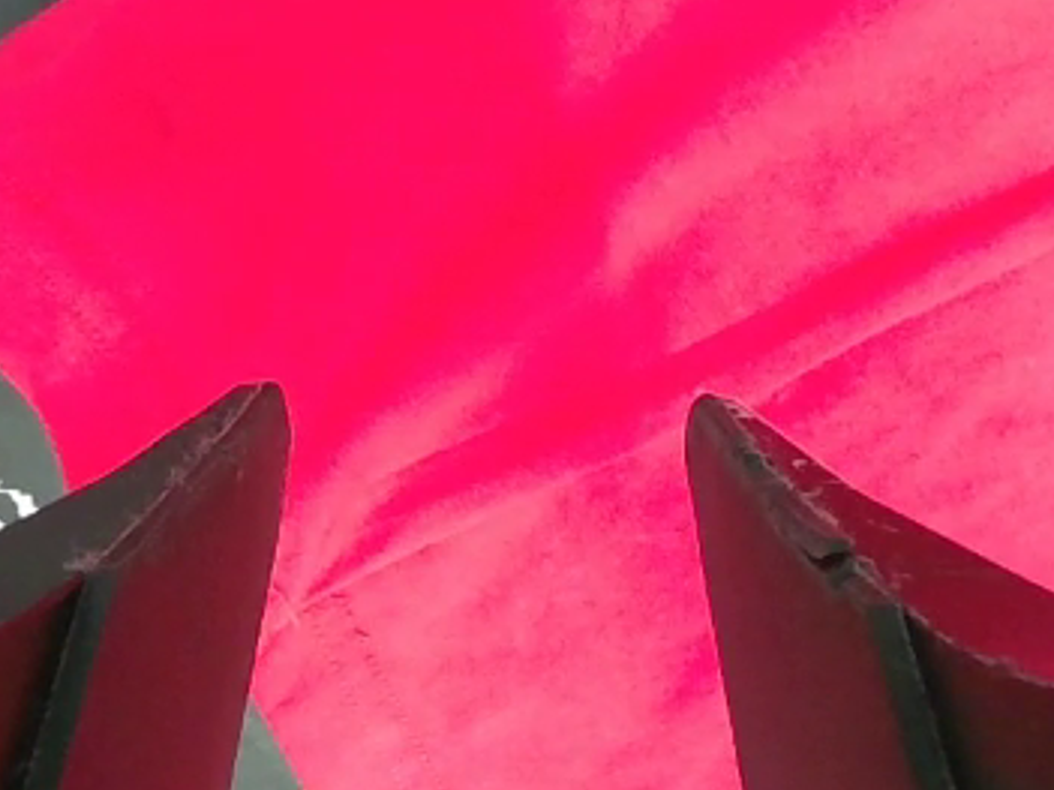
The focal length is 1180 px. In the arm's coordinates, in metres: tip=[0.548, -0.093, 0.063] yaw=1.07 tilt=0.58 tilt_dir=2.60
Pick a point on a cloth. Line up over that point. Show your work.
Cloth: pixel (887, 19)
Spot straight below the gripper: (482, 319)
Gap right in the image ≈ 0.061 m
Gap up in the image ≈ 0.047 m
Image right, in the arm's axes = (cos(yaw), sin(yaw)) = (cos(1.07), sin(1.07)) = (0.480, 0.877)
Image up, in the arm's axes = (-sin(yaw), cos(yaw)) = (-0.877, 0.480)
Move = gap right × image right + gap up × image up = 0.061 × (0.480, 0.877) + 0.047 × (-0.877, 0.480) = (-0.012, 0.076) m
Goal = tip + move = (0.548, -0.093) + (-0.012, 0.076) = (0.536, -0.017) m
Length of the move = √((-0.012)² + 0.076²) = 0.077 m
Lined up before the move (within 0.02 m)? 0.077 ≥ 0.02, so no
